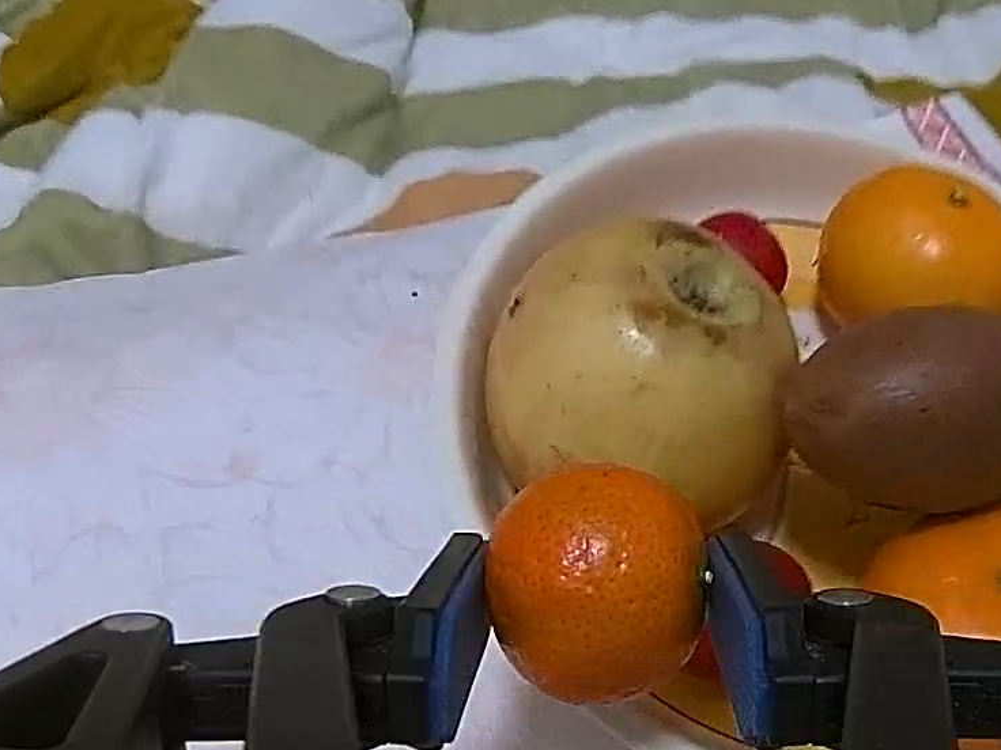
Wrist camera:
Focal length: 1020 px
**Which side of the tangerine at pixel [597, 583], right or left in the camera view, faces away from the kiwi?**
left

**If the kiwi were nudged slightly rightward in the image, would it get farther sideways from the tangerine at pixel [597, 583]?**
yes

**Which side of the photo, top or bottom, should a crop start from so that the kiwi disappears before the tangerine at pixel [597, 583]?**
top

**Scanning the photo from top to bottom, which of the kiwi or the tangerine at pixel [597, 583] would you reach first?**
the kiwi

